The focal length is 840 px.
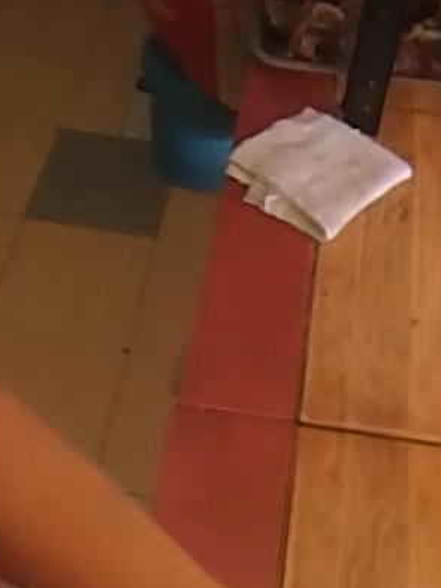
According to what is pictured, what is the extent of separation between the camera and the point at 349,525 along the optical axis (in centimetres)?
62.7

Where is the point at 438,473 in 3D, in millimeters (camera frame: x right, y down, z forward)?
(169, 139, 645)

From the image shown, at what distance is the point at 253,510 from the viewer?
2.131 ft

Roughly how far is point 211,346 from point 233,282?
0.062 metres

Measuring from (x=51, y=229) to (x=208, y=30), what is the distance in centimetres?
52.0

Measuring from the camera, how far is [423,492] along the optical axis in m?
0.635

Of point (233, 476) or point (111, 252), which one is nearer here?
point (233, 476)

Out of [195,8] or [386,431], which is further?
[195,8]

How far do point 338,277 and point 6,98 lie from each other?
4.841 feet

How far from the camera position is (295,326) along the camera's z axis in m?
0.730

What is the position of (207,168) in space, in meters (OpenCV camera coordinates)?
(-0.028, -0.270, 1.797)

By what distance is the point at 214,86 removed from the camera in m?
1.668

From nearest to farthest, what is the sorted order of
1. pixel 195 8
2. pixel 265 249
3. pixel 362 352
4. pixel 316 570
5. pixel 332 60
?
1. pixel 316 570
2. pixel 362 352
3. pixel 265 249
4. pixel 332 60
5. pixel 195 8

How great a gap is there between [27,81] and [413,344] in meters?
1.509

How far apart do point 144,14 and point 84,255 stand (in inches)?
19.62

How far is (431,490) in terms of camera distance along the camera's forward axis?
2.090 feet

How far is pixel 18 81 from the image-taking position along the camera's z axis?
198.7 cm

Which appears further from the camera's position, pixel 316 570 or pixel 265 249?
pixel 265 249

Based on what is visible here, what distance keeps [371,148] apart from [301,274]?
0.546 feet

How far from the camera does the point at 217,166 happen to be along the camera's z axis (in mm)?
1785

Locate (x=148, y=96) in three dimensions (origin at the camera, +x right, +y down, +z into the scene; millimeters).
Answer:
(-153, -422, 1790)

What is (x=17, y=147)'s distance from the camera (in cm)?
205.5

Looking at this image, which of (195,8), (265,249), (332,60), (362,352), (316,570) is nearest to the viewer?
(316,570)
